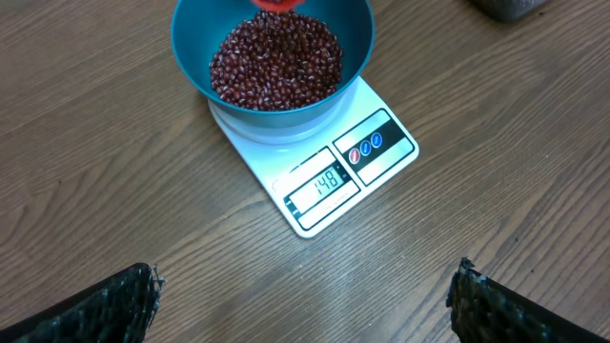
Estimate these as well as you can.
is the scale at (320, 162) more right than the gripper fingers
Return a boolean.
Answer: True
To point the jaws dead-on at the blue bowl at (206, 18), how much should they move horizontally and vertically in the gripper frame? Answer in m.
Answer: 0.093 m left, then 0.075 m up
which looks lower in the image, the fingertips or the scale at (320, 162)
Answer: The fingertips
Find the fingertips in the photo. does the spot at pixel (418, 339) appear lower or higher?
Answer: Lower
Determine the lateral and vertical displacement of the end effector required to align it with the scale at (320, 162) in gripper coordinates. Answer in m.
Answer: 0.014 m right, then 0.052 m down
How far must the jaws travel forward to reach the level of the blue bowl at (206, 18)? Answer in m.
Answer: 0.249 m
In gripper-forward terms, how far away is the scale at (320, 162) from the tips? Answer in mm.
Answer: 206 mm
